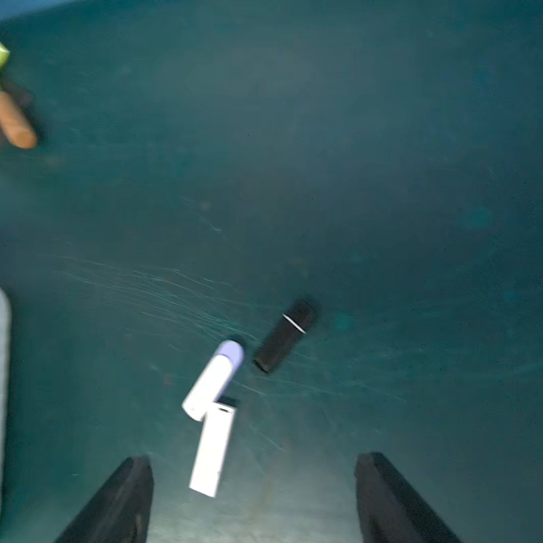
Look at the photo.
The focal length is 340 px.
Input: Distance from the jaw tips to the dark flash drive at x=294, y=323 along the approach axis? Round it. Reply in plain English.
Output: Only counting the approach direction, the dark flash drive at x=294, y=323 is forward of the fingertip plane by 16 centimeters.
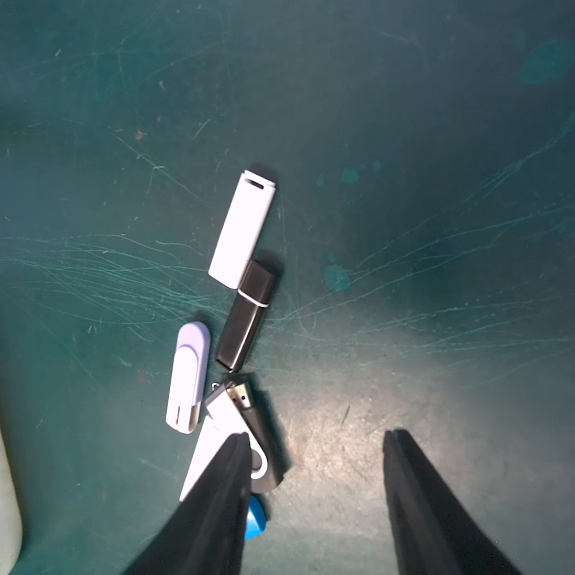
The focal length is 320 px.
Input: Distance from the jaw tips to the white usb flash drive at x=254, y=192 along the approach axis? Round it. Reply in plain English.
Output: Only counting the approach direction, the white usb flash drive at x=254, y=192 is forward of the fingertip plane by 11 centimeters.
